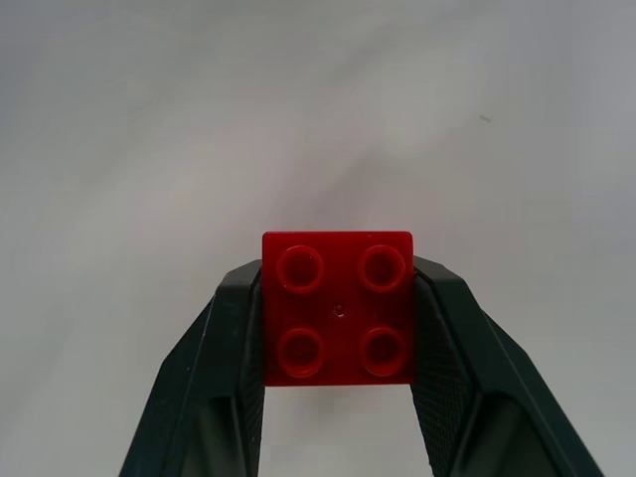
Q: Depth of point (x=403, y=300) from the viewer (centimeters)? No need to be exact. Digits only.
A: 8
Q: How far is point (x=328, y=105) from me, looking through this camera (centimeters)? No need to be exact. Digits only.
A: 16
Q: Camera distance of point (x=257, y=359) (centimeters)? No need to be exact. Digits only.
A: 7
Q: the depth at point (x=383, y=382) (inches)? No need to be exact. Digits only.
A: 3
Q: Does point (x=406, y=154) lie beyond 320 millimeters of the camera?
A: No
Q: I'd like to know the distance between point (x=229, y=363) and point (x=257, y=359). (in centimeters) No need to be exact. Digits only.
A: 1
